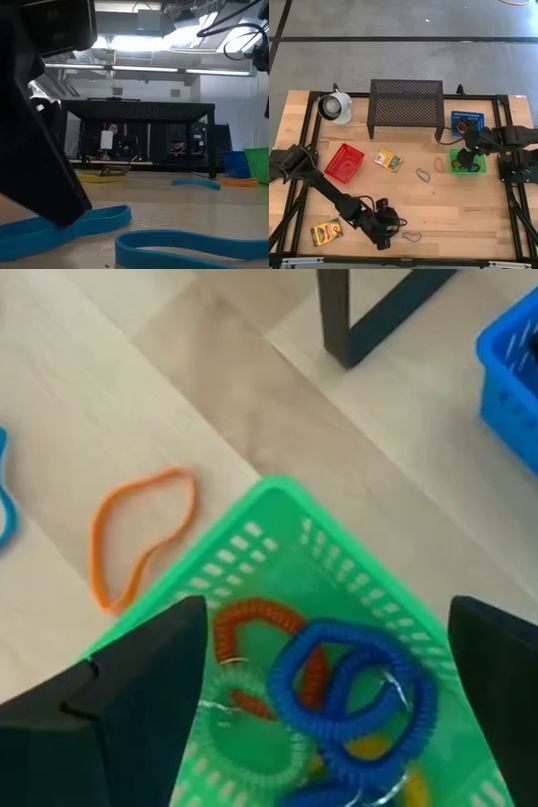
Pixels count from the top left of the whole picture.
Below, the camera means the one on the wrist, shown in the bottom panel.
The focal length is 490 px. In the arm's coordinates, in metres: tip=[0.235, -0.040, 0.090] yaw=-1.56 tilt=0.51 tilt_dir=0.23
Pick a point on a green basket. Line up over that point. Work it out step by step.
Green basket: pixel (291, 539)
Going straight down, the gripper lands at: (342, 612)
Offset right in the picture ~ -0.021 m
Offset up in the picture ~ 0.031 m
Picture right, in the arm's axes = (cos(yaw), sin(yaw)) = (cos(-1.56), sin(-1.56)) = (0.011, -1.000)
Picture up, in the arm's axes = (-sin(yaw), cos(yaw)) = (1.000, 0.011)
Move = offset right * picture right + offset up * picture up = -0.021 * (0.011, -1.000) + 0.031 * (1.000, 0.011) = (0.031, 0.021) m
Goal = tip + move = (0.235, -0.040) + (0.031, 0.021) = (0.266, -0.019) m
Length of the move = sqrt(0.031**2 + 0.021**2) = 0.037 m
Lined up to begin with (within 0.02 m)? 0.037 >= 0.02, so no
